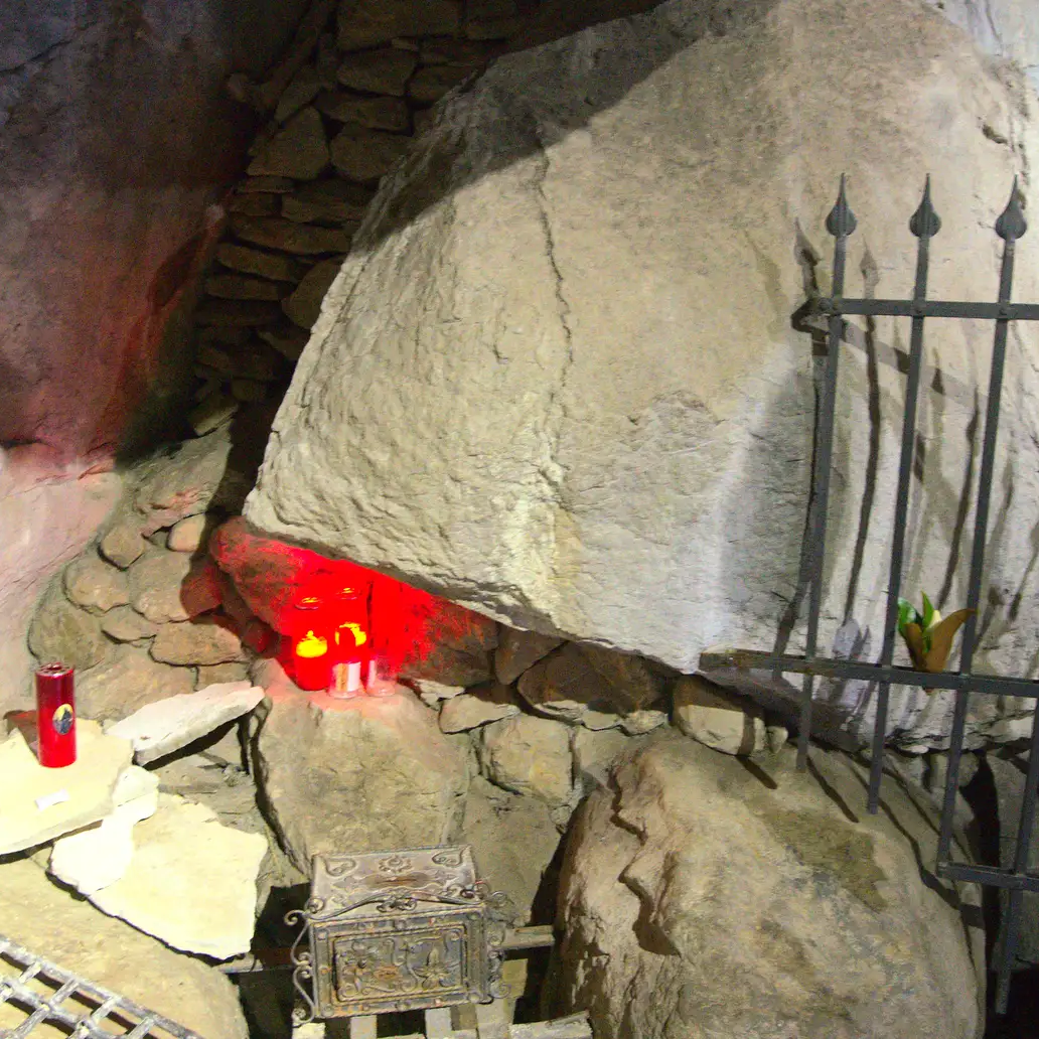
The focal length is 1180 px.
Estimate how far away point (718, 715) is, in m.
3.52
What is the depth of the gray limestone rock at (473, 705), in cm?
390.8
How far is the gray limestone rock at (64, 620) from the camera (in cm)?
416.0
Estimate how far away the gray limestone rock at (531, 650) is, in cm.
375.2
